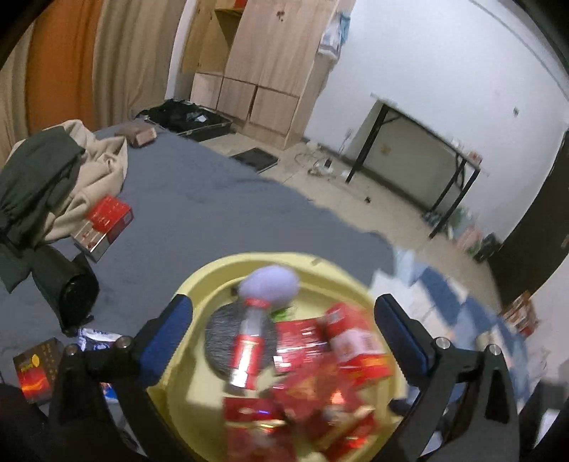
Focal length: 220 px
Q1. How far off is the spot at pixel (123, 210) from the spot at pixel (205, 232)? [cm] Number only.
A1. 12.3

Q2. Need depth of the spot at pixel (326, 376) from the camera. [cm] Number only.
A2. 15.1

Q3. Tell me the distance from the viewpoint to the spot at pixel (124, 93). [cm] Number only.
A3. 116.4

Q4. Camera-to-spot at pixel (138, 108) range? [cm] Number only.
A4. 140.0

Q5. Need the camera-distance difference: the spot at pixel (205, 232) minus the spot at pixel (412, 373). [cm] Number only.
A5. 22.9

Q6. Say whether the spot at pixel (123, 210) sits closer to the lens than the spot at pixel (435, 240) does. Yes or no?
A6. Yes.

